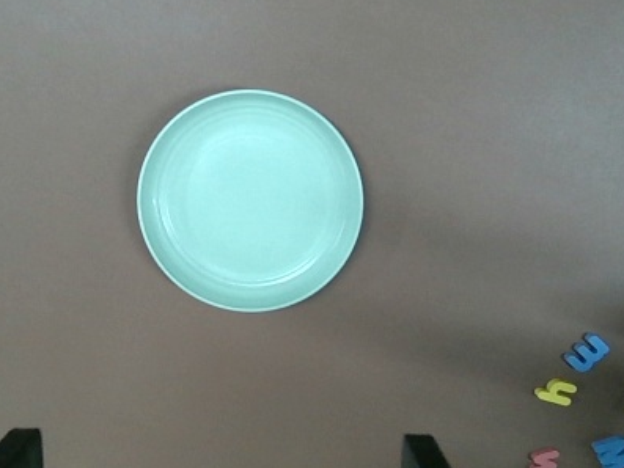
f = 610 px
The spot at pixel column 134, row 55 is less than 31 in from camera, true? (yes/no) Yes
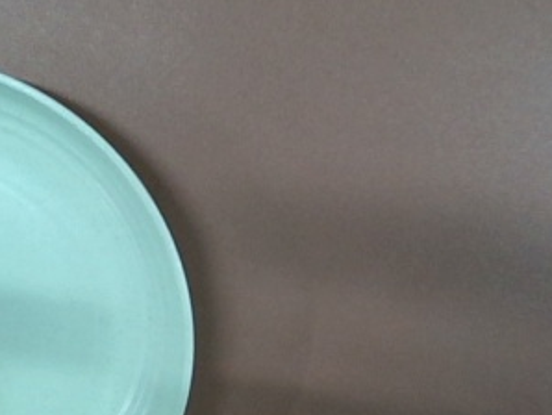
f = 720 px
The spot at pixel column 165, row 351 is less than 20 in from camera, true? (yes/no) Yes
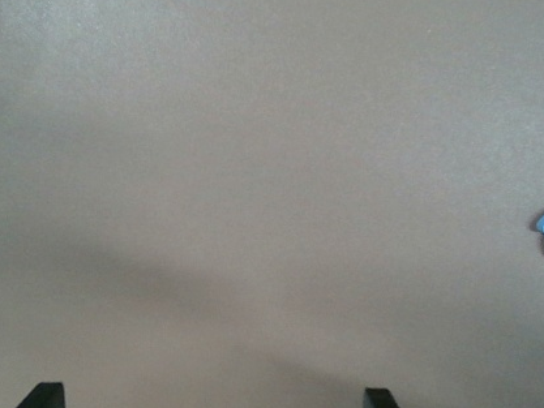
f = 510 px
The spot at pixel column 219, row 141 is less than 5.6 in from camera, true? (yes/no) No
